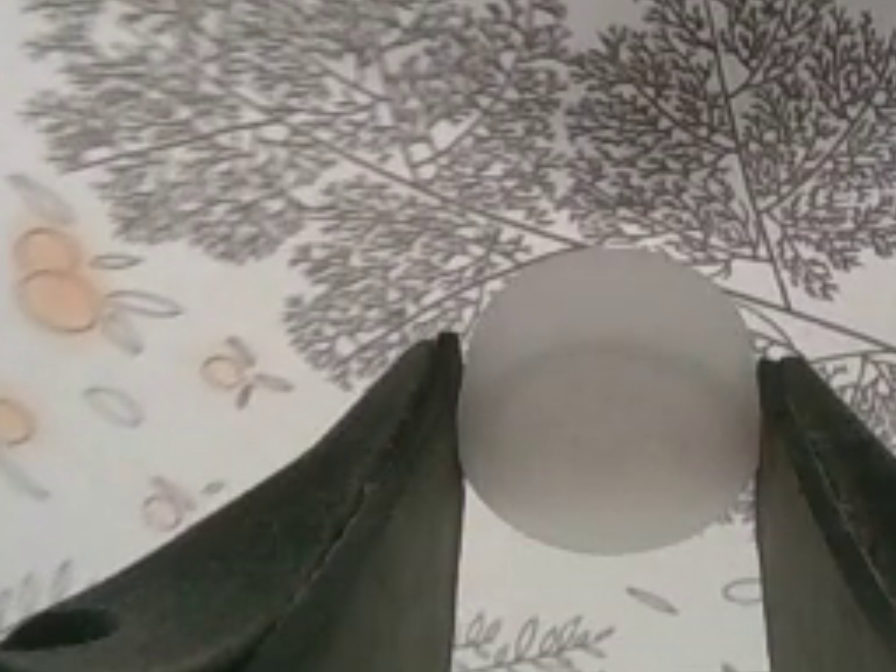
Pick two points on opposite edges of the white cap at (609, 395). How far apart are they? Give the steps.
Real size ≈ 3.3 cm
Edges: (609, 250), (609, 554)
Apparent size = 554 - 250 = 304 px
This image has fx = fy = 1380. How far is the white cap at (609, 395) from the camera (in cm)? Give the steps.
Depth = focal length · real size / apparent size = 1380 · 3.3 / 304 = 15.0 cm
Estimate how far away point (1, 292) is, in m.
0.19
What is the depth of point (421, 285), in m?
0.19
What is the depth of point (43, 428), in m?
0.20
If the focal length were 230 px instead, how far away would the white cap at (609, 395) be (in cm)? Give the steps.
Depth = focal length · real size / apparent size = 230 · 3.3 / 304 = 2.5 cm
